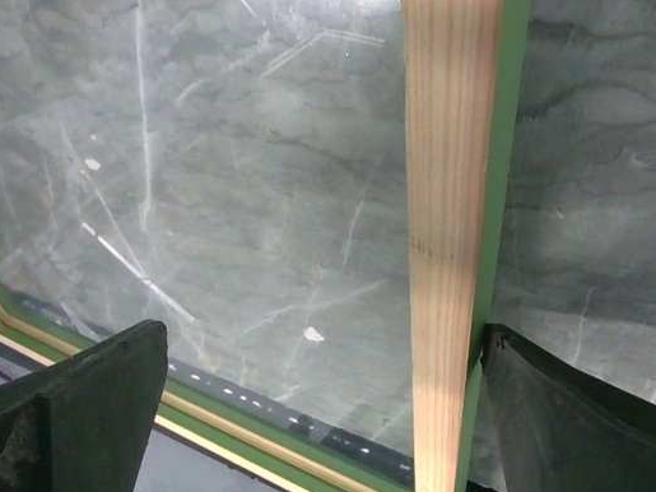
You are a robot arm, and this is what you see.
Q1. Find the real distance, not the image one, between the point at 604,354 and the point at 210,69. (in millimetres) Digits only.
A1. 134

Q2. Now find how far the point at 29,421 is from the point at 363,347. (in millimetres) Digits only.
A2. 137

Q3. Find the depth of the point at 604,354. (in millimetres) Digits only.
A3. 152

